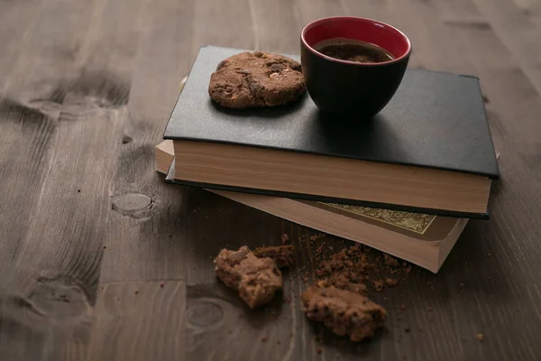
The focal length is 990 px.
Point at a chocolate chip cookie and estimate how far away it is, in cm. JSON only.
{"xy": [256, 80], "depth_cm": 67.4}
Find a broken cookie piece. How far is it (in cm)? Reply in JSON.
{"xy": [343, 311], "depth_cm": 58.6}
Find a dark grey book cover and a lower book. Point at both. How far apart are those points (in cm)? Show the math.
Dark grey book cover: pixel (390, 135), depth ≈ 65.5 cm
Lower book: pixel (353, 221), depth ≈ 64.5 cm
Offset in the image plane ≈ 6.2 cm
Depth offset = 65.5 - 64.5 = 1.0 cm
Straight-line distance = √(offset in the image plane² + depth offset²) = √(6.2² + 1.0²) = 6.3 cm
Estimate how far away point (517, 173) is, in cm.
73.3
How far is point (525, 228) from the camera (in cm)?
67.6
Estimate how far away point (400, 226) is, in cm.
63.8
